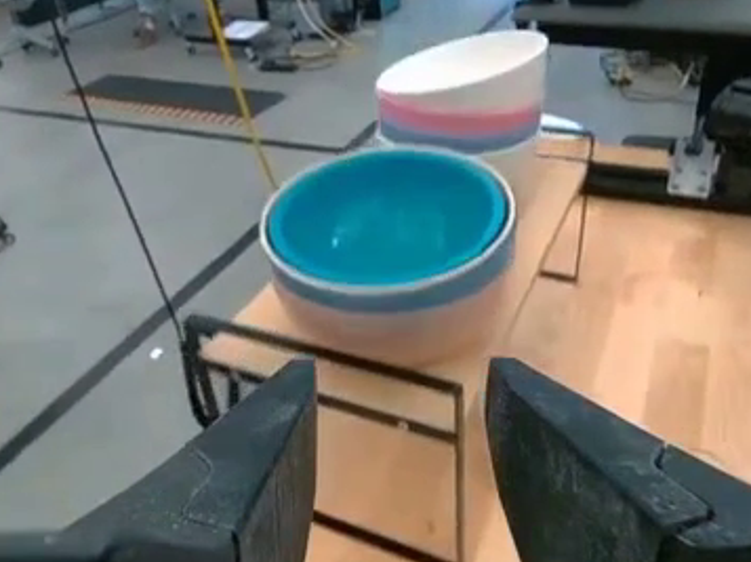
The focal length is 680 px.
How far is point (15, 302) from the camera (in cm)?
232.2
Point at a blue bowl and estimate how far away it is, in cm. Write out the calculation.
Pixel: (392, 215)
Edge pixels: (266, 218), (505, 218)
Size in pixels = 505 - 266 = 239 px
Physical size ≈ 15.9 cm
Distance = focal length · physical size / size in pixels = 680 · 15.9 / 239 = 45.2 cm
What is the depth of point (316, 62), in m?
4.233
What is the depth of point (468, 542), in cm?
51.8
